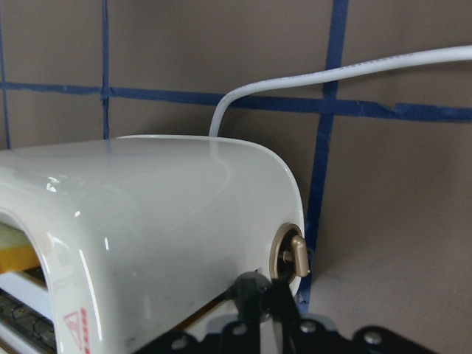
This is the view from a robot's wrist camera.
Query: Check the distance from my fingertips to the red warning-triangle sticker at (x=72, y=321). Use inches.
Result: My estimate: 3.2 inches.
